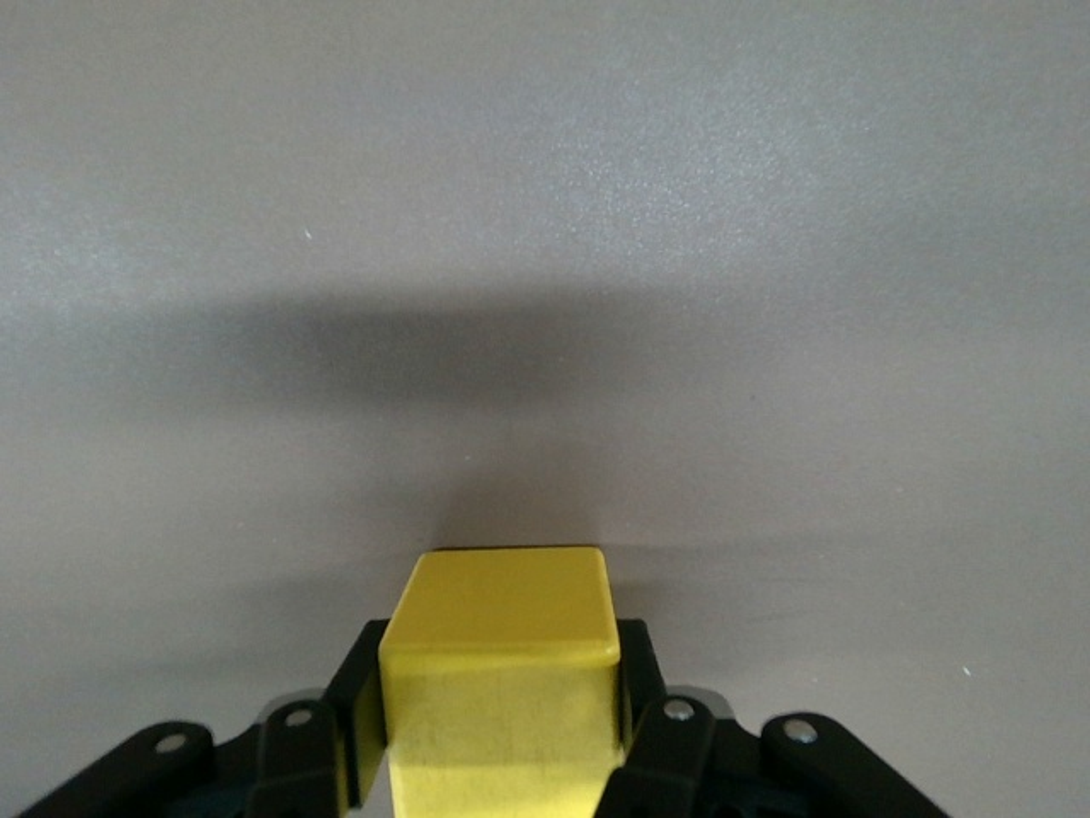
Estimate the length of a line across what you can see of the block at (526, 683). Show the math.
Physical span ≈ 4.7 cm
Endpoints: (383, 688), (619, 680)
Span in the image = √((619 - 383)² + (688 - 680)²) = 236 px
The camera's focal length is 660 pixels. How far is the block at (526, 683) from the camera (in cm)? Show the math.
Distance = focal length × physical span / span in the image = 660 × 4.7 / 236 = 13.1 cm
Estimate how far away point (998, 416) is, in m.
0.167
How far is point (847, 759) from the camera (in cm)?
9.9
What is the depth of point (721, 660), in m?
0.183
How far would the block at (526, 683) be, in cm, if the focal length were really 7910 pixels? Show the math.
Distance = focal length × physical span / span in the image = 7910 × 4.7 / 236 = 157.5 cm
